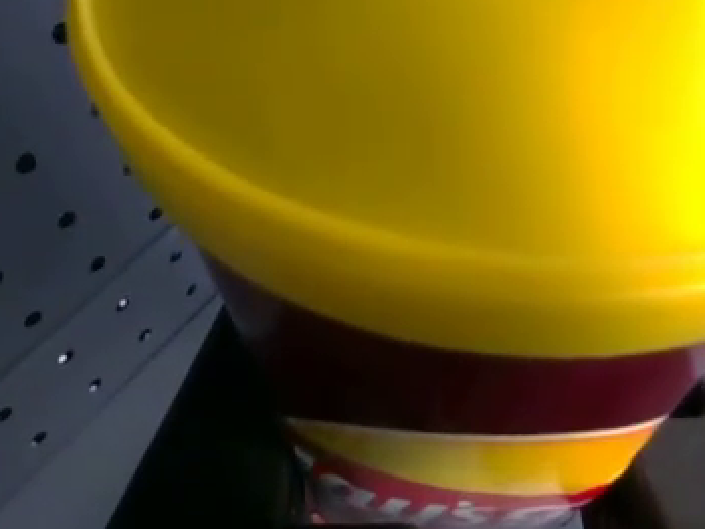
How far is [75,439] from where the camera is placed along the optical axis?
254 millimetres

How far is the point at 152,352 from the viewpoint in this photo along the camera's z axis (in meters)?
0.270

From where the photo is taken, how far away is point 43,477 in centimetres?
24.7

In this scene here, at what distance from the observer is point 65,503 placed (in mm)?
240

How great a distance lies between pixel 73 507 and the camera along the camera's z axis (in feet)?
0.784

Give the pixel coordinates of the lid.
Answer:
(540, 91)
